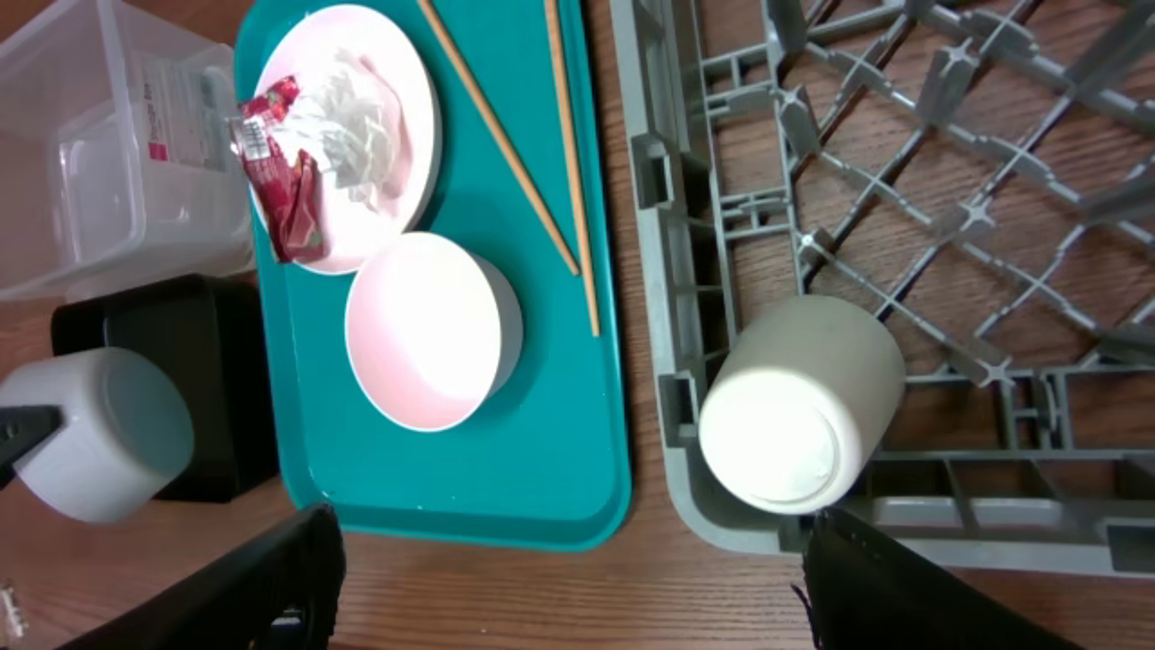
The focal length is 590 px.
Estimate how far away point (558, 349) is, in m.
0.364
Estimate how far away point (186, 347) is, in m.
0.537
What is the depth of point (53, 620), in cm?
70.2
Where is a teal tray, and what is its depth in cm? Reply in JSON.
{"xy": [511, 481], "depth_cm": 38.6}
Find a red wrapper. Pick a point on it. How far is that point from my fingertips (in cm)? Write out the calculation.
Where the fingertips would meet: pixel (571, 538), depth ~ 9.5 cm
Red wrapper: pixel (286, 183), depth ~ 42.8 cm
Ahead = object depth - fingertip depth = 42.8 - 9.5 = 33.3 cm
Right of the fingertips ~ -21.0 cm
Down from the fingertips ~ -13.7 cm
Straight-line distance = sqrt(ahead**2 + right**2 + down**2) = sqrt(33.3**2 + (-21.0)**2 + (-13.7)**2) = 41.7 cm
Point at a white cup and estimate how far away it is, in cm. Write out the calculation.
Position in the image: (803, 398)
Opposite edges: (724, 366), (877, 442)
Apparent size = sqrt((877 - 724)**2 + (442 - 366)**2) = 171 px
Real size ~ 5.8 cm
Distance = focal length * real size / apparent size = 590 * 5.8 / 171 = 20.0 cm
